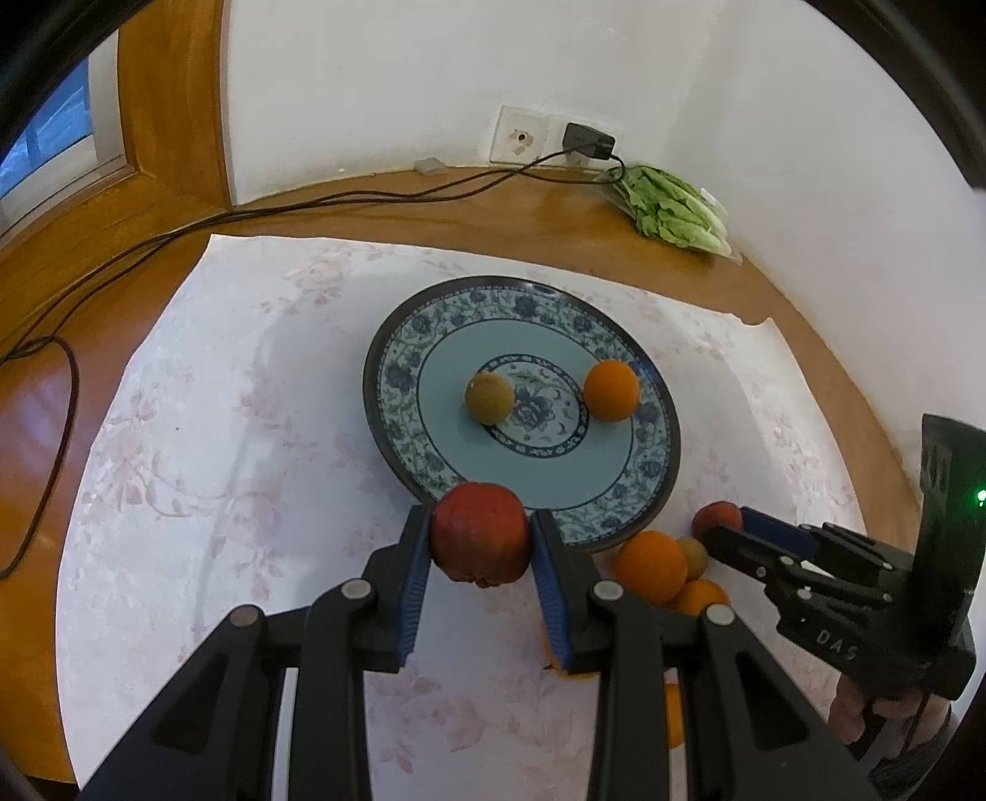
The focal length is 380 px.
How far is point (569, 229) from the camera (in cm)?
36.6
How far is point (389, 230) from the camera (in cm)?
29.8
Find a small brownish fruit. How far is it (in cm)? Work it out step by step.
Pixel: (488, 398)
Edges: (472, 419), (505, 378)
Size in pixels = sqrt((505 - 472)^2 + (419 - 378)^2) = 53 px
Actual size: about 2.5 cm
Distance = focal length * actual size / size in pixels = 380 * 2.5 / 53 = 17.9 cm
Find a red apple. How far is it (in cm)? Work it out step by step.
Pixel: (481, 533)
Edges: (430, 535), (530, 535)
Size in pixels = 530 - 430 = 100 px
Actual size: about 3.0 cm
Distance = focal length * actual size / size in pixels = 380 * 3.0 / 100 = 11.4 cm
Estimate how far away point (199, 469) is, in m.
0.145
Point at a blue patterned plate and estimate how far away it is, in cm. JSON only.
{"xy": [395, 352], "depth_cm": 19.2}
